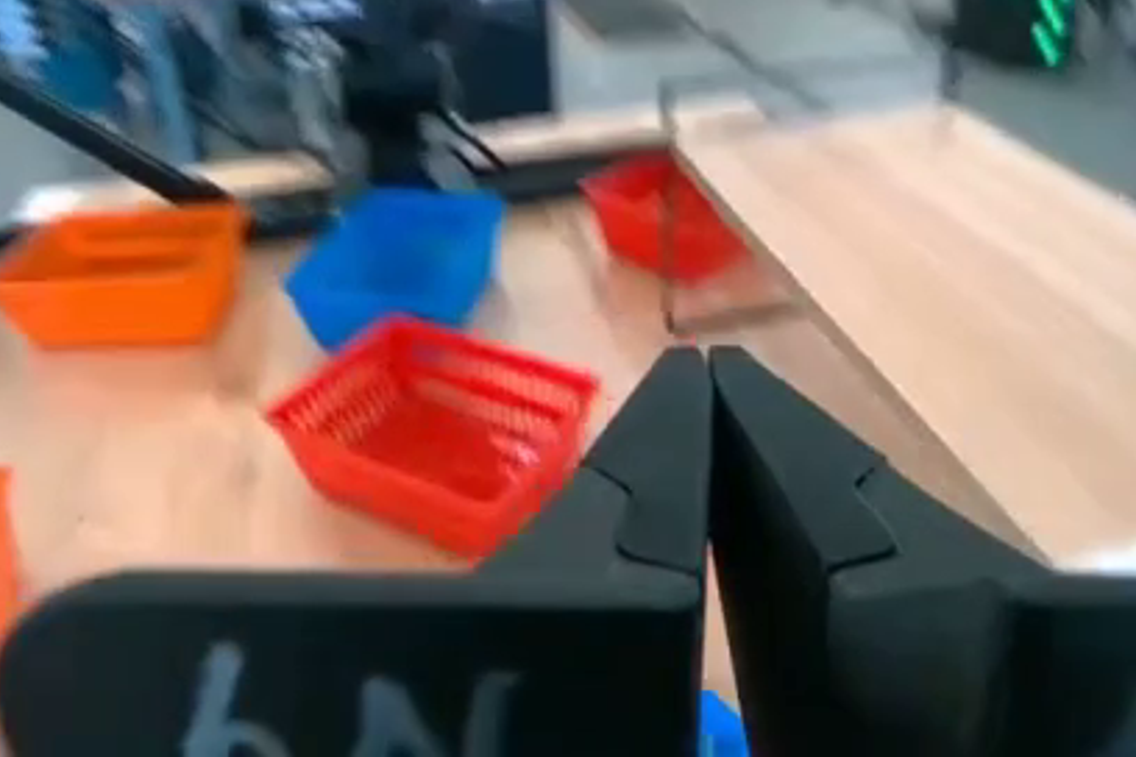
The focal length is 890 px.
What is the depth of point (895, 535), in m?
0.063
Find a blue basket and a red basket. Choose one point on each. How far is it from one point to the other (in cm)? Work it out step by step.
Blue basket: pixel (399, 260), depth: about 70.8 cm
Red basket: pixel (430, 427), depth: about 55.1 cm
Offset in the image plane: about 11.6 cm
Depth offset = 70.8 - 55.1 = 15.7 cm
Distance = sqrt(offset in the image plane^2 + depth offset^2) = sqrt(11.6^2 + 15.7^2) = 19.5 cm
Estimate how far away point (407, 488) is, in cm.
44.5
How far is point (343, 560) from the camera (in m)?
0.465
